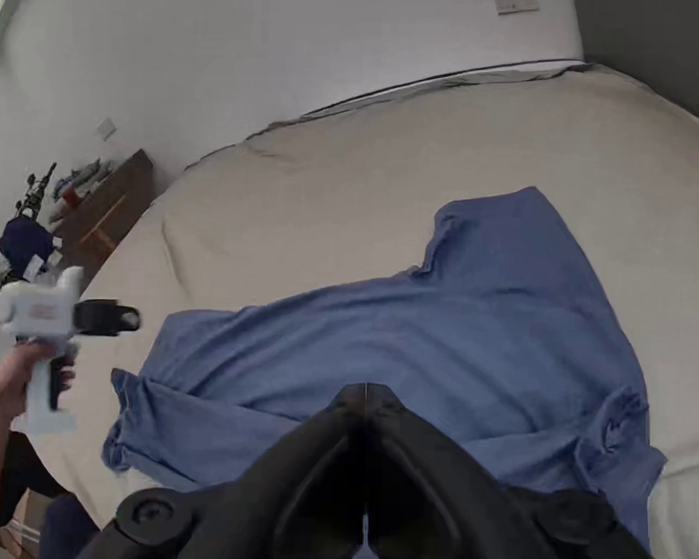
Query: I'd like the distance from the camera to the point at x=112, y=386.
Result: Its depth is about 45.7 cm.
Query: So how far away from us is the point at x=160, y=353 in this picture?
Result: It's about 45.8 cm away.
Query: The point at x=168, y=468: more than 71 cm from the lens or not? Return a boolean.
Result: false
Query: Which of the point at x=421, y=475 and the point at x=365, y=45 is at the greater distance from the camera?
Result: The point at x=365, y=45 lies farther out.
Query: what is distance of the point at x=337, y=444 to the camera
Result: Somewhere near 7.7 cm.
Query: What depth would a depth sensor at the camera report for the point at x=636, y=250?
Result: I'd say 26.3 cm.
